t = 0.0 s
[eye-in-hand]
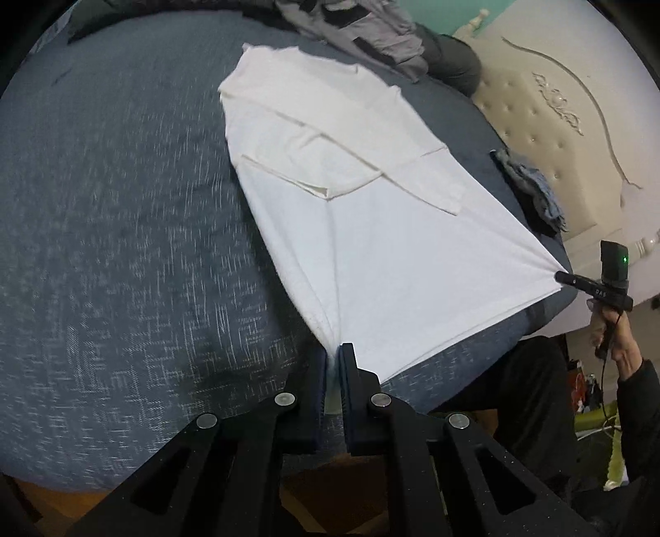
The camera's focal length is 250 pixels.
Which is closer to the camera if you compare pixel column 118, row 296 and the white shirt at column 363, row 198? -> Pixel column 118, row 296.
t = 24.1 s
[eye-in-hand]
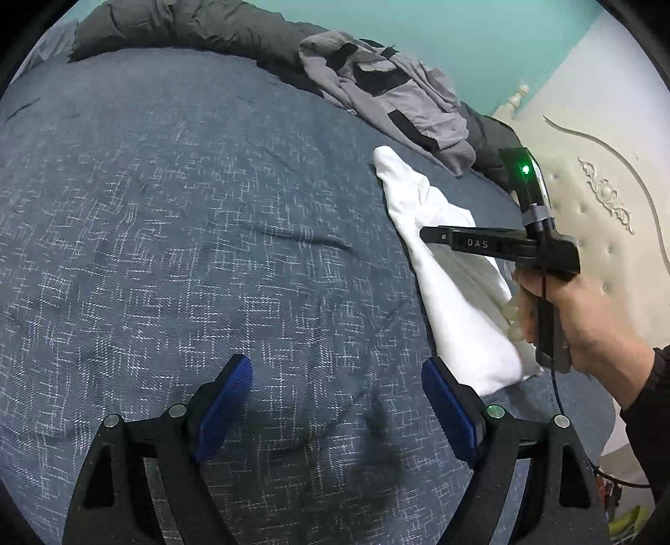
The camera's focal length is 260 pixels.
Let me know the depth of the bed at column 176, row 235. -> 139 mm.
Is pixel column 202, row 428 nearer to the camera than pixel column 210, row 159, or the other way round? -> Pixel column 202, row 428.
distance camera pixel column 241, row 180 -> 196 mm.
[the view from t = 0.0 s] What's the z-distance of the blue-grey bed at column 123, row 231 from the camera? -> 173 mm.
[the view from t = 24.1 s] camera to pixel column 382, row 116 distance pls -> 524 mm.
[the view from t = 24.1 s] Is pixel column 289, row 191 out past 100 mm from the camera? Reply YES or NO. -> YES.
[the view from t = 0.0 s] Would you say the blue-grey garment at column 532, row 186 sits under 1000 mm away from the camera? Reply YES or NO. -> YES.
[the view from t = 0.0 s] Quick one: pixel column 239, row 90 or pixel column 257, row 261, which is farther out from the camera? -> Pixel column 239, row 90.
